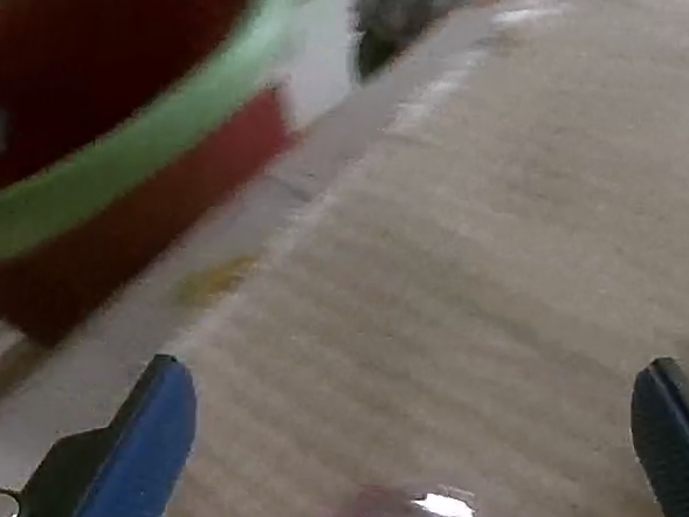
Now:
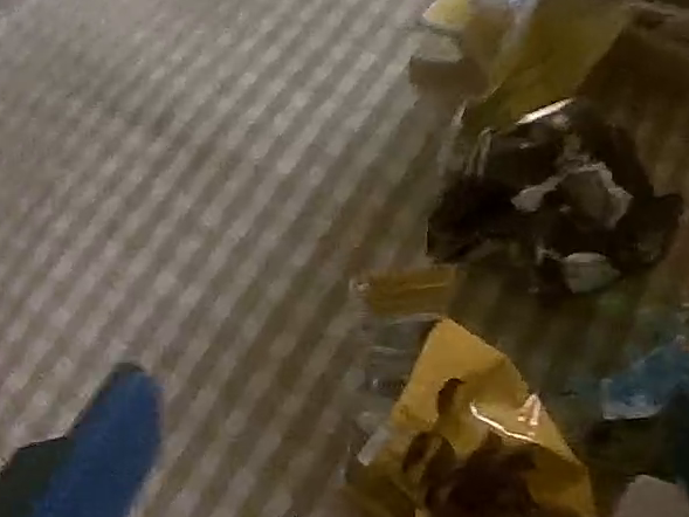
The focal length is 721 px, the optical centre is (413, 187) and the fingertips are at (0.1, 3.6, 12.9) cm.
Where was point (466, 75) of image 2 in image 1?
out of view
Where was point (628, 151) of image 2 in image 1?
out of view
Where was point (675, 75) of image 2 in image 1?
out of view
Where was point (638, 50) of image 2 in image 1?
out of view
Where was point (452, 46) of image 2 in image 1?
out of view
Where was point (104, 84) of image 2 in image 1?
[448, 278]
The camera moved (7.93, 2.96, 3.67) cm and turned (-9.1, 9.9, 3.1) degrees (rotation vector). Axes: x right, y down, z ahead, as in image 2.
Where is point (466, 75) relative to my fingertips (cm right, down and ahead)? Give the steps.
Match in image 1: out of view, so can't triangulate
Depth by eye ≈ 19.3 cm
Right of the camera = (x - centre x) · depth / focal length = (466 - 413) · 19.3 / 721 = 1.4 cm
Down from the camera = (y - centre y) · depth / focal length = (75 - 187) · 19.3 / 721 = -3.0 cm
Offset = (right, down, depth) - fingertips = (1.4, -3.0, 19.3) - (0.1, 3.6, 12.9) = (1.3, -6.6, 6.4) cm
Is that point where the fingertips would close? no
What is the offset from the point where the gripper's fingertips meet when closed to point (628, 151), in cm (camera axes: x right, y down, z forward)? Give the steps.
Match in image 1: out of view, so can't triangulate
Depth by eye ≈ 19.5 cm
Right of the camera ≈ 6.0 cm
Down from the camera ≈ -1.0 cm
Offset = (right, down, depth) - fingertips = (6.0, -1.0, 19.5) - (0.1, 3.6, 12.9) = (5.9, -4.6, 6.6) cm
Is that point where the fingertips would close? no
